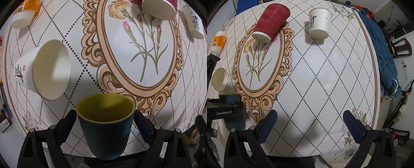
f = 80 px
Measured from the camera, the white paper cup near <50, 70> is 84 mm away.
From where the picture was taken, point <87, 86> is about 125 mm away.
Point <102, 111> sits 125 mm from the camera.
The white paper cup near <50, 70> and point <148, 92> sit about 153 mm from each other.
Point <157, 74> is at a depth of 120 mm.
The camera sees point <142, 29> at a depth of 102 mm.
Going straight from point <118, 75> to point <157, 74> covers 71 mm.
